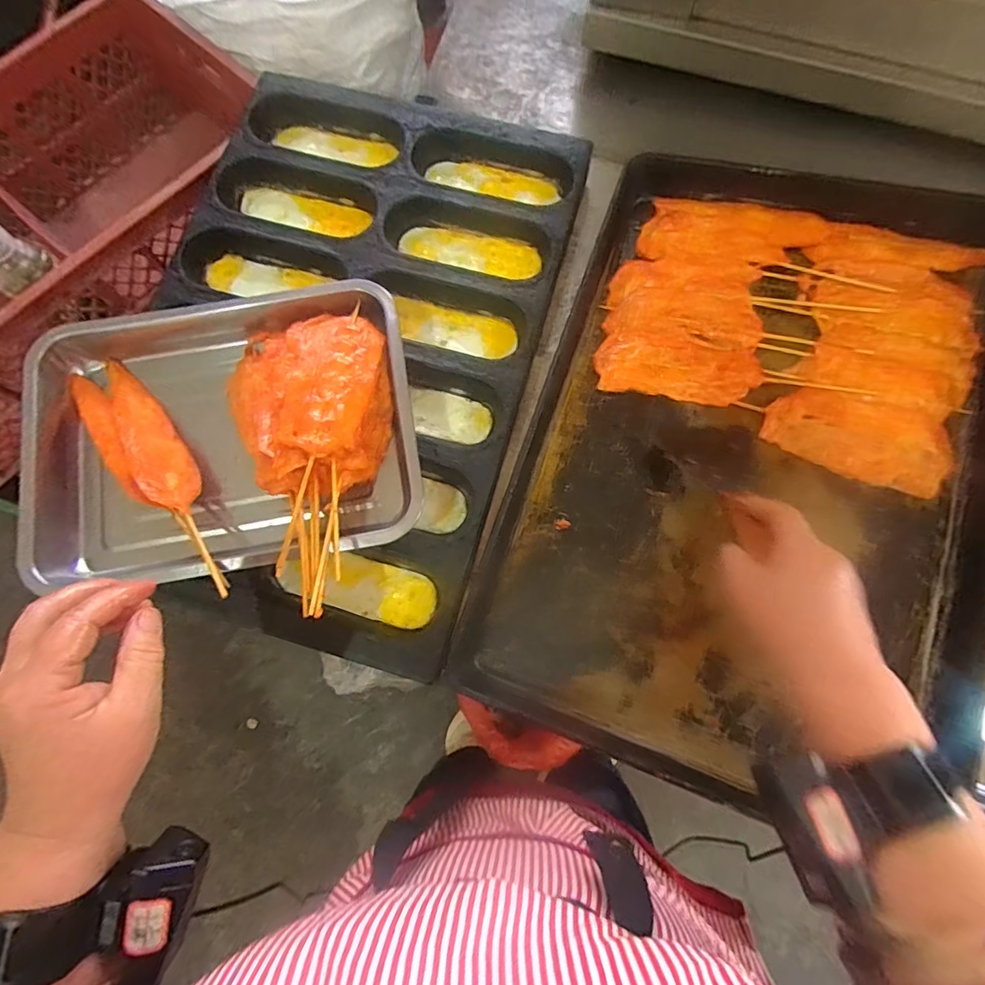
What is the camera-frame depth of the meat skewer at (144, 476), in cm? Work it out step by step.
Opposite edges: (79, 373), (223, 599)
True size across the line of sight ≈ 24.5 cm
Apparent size = √((223 − 79)² + (599 − 373)²) = 268 px
Focal length ≈ 510 px
Distance = focal length × true size ÷ apparent size = 510 × 24.5 ÷ 268 = 46.6 cm
